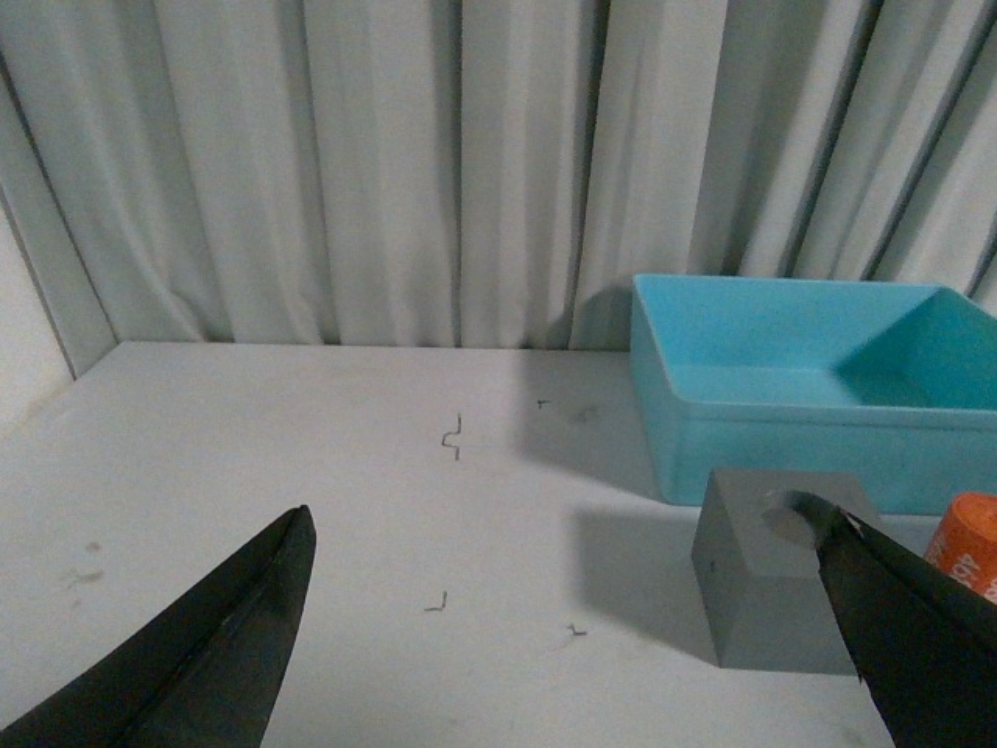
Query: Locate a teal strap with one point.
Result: Not visible.
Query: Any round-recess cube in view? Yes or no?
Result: Yes.
